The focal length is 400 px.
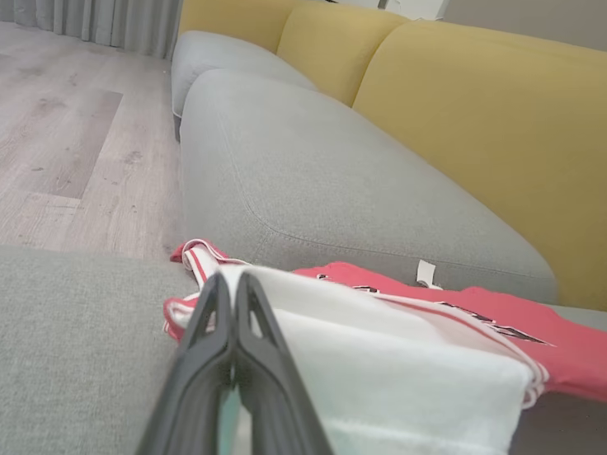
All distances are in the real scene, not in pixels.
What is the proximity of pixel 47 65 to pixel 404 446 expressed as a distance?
2.529m

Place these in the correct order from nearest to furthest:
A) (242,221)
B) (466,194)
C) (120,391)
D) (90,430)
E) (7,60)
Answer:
(90,430) < (120,391) < (242,221) < (466,194) < (7,60)

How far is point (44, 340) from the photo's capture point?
0.667ft

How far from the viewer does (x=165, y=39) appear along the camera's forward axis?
3.099 m

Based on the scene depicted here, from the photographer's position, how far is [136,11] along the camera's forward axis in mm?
2952

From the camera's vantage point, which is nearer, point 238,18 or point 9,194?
point 9,194

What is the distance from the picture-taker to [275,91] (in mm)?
1179

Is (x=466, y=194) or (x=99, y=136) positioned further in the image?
(x=99, y=136)

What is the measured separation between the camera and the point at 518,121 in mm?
927

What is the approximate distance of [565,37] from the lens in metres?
1.246

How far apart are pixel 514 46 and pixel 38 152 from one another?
4.333 feet

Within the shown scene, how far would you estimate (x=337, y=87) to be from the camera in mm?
1683

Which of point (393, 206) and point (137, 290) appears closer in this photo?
point (137, 290)

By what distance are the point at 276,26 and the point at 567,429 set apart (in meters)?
2.588

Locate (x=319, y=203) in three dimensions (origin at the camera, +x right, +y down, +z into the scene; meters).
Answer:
(0.021, -0.033, 0.587)

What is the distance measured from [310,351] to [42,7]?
3622 mm

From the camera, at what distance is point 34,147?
1182 mm

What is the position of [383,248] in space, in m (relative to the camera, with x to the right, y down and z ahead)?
(0.107, 0.030, 0.577)

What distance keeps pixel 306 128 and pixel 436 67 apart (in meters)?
0.536

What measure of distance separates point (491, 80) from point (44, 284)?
1049 millimetres

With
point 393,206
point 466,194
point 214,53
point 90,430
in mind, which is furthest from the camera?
point 214,53

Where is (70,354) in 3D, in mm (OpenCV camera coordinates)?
(-128, 71, 201)

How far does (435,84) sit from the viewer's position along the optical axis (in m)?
1.196
